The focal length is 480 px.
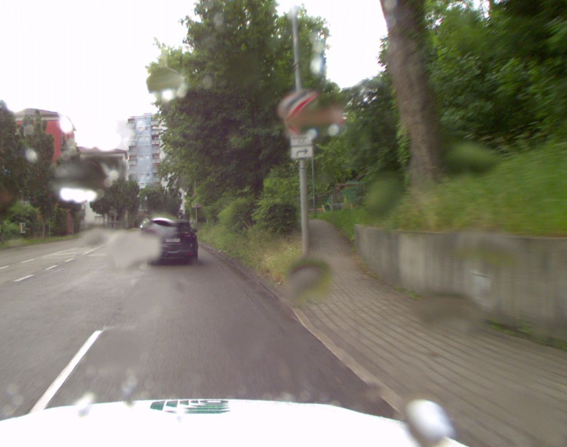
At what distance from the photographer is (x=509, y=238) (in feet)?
20.7

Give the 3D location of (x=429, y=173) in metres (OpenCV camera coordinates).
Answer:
(2.55, -0.93, 9.65)

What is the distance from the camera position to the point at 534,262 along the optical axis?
595 centimetres

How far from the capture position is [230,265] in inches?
621

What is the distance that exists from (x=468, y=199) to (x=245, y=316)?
368 centimetres

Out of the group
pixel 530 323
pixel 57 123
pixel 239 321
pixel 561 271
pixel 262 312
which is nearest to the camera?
pixel 561 271

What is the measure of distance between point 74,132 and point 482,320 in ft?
224

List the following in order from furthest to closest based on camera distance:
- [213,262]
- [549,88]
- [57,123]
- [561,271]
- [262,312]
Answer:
[57,123], [213,262], [549,88], [262,312], [561,271]

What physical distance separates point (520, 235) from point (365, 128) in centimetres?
614

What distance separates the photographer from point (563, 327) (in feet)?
18.4

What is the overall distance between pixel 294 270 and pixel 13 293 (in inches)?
238

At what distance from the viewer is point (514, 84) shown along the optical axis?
10727mm

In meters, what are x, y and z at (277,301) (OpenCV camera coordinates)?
(-0.19, 1.42, 9.05)

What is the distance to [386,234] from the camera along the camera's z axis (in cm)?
982

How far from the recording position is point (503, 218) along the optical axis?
21.8 ft

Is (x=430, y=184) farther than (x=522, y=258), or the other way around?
(x=430, y=184)

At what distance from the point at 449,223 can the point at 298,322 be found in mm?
2752

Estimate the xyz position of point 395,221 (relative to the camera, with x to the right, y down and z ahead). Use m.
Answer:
(1.93, -0.05, 9.46)

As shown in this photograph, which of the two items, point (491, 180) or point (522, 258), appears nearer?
point (522, 258)

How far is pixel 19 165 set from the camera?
3246 centimetres

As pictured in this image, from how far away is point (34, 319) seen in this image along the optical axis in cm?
671

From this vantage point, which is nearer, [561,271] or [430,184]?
[561,271]

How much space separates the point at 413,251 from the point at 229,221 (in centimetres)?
1386
